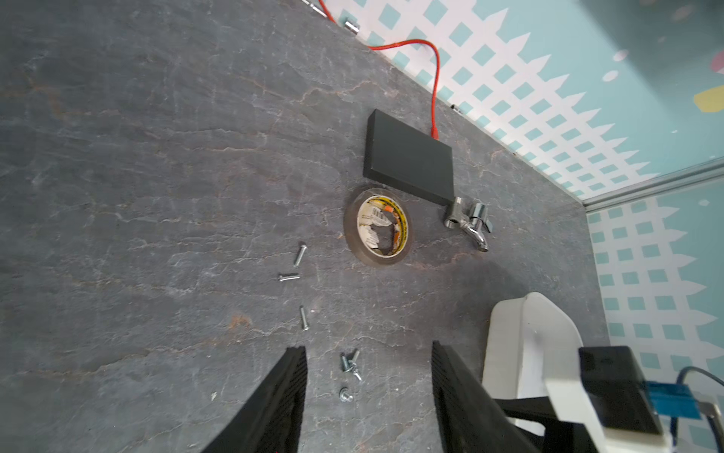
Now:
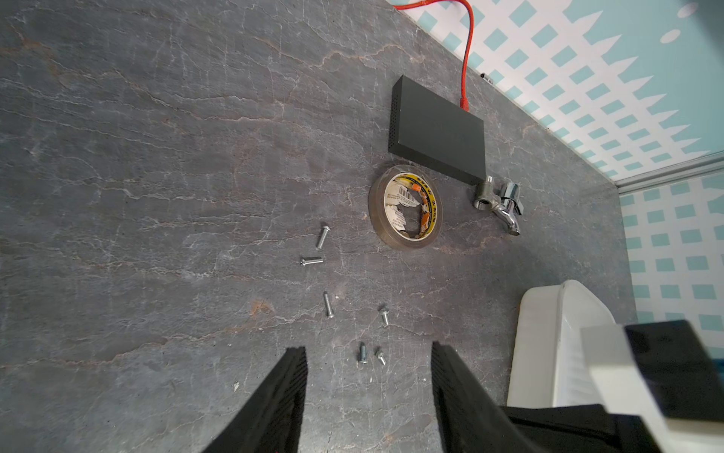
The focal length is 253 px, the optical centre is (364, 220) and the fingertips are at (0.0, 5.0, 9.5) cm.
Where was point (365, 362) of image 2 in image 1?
[339, 373]
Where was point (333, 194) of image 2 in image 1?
[311, 215]
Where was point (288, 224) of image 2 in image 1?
[268, 243]
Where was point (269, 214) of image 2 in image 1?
[250, 234]
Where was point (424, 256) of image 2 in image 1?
[397, 272]
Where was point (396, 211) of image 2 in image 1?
[369, 230]
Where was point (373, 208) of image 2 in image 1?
[348, 227]
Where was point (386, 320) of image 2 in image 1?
[360, 332]
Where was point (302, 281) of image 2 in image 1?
[279, 296]
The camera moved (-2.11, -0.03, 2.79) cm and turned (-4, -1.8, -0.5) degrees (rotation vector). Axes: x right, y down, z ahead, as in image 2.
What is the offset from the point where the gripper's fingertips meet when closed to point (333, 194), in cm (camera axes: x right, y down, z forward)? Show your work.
Same point in image 1: (311, 215)
Lens distortion: small
With the camera's turn undone = (311, 215) rotated by (4, 1.8, 0.5) degrees = (319, 197)
Disparity in x = 319 - 333 = -14 px
Pixels from centre = 319 - 364 = -45 px
Depth = (focal length * move right - pixels from centre * move ahead) / disparity = (253 * (-2.11) - (-45) * 2.79) / (-14) = (-533.83 - (-125.55)) / (-14) = -408.28 / (-14) = 29.2 cm
Right of the camera ≈ -3.6 cm
Down from the camera ≈ -2.8 cm
Offset = (right, down, depth) - fingertips = (-3.6, -2.8, 29.2) - (0.0, 5.0, 9.5) = (-3.6, -7.8, 19.7) cm
Is that point where the fingertips would close? no
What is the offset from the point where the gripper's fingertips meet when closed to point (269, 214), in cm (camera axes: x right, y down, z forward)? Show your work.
Same point in image 1: (250, 234)
Lens distortion: small
With the camera's turn undone = (250, 234) rotated by (4, 1.8, 0.5) degrees = (260, 215)
Disparity in x = 260 - 269 = -9 px, too small to triangulate
Depth ≈ 24.8 cm
Right of the camera = (x - centre x) * depth / focal length = (269 - 364) * 24.8 / 253 = -9.3 cm
Down from the camera = (y - centre y) * depth / focal length = (214 - 220) * 24.8 / 253 = -0.6 cm
Offset = (right, down, depth) - fingertips = (-9.3, -0.6, 24.8) - (0.0, 5.0, 9.5) = (-9.3, -5.6, 15.3) cm
Is that point where the fingertips would close? no
